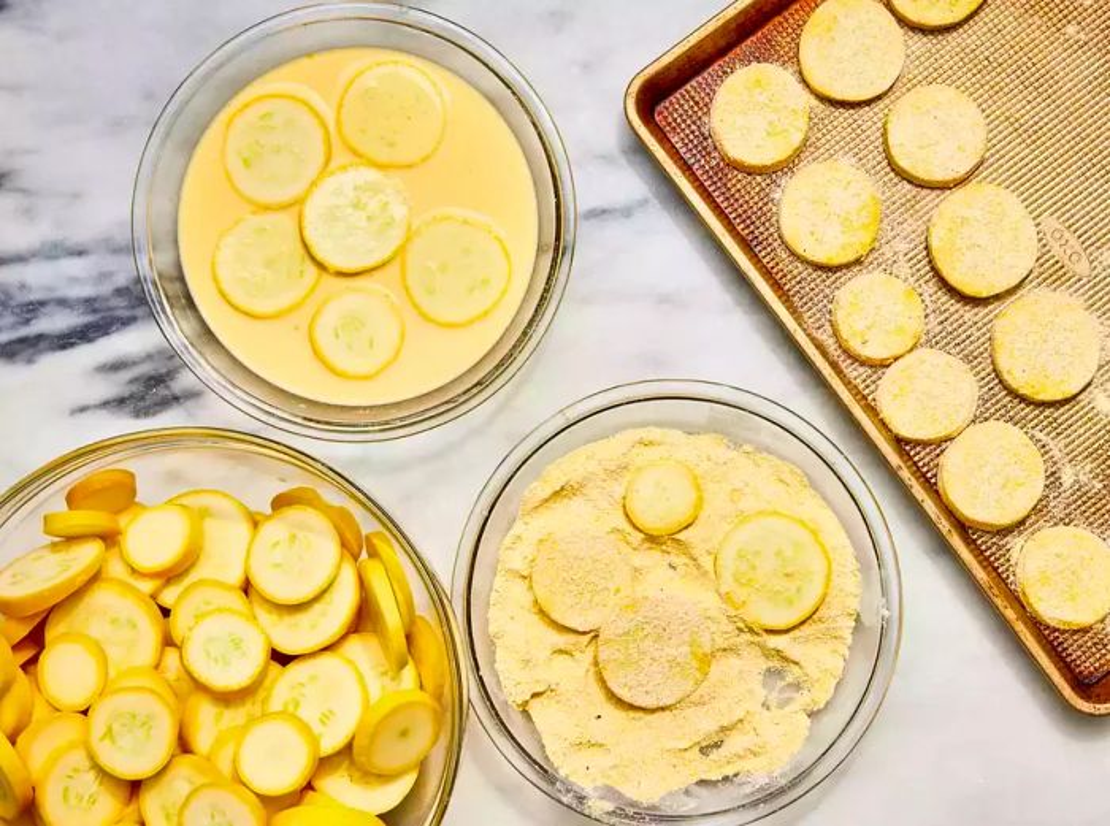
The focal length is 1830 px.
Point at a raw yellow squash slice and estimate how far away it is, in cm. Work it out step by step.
Location: (214, 543)
Edge pixels: (170, 608), (230, 497)
Span in pixels = √((230 − 170)² + (608 − 497)²) = 126 px
True span ≈ 6.0 cm
Depth = focal length × true span / span in pixels = 1830 × 6.0 / 126 = 87.1 cm
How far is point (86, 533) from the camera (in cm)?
83.4
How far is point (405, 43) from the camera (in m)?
0.91
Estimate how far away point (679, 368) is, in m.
0.92
